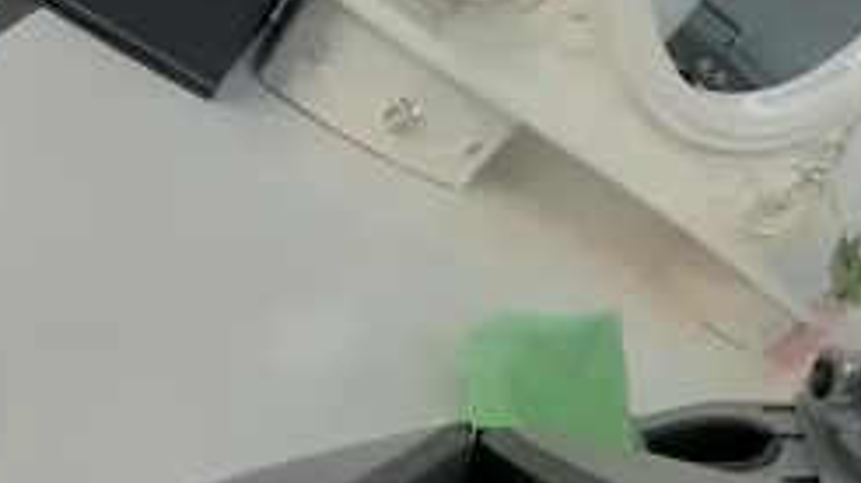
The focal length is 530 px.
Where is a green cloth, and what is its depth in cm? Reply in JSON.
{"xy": [537, 372], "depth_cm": 21.5}
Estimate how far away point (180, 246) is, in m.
0.193
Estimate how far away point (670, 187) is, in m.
0.605
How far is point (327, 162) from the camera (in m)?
0.316
